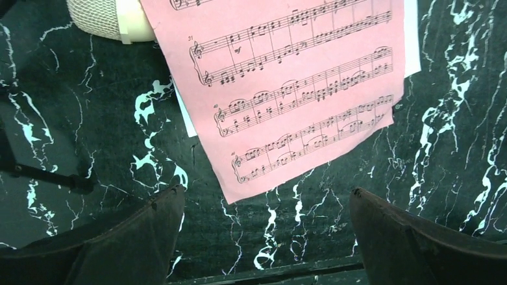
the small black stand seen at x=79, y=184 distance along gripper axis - 5.3 cm
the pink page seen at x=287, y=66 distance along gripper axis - 12.7 cm
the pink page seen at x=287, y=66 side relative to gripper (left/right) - Right
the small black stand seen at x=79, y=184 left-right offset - Left by 16.1 cm
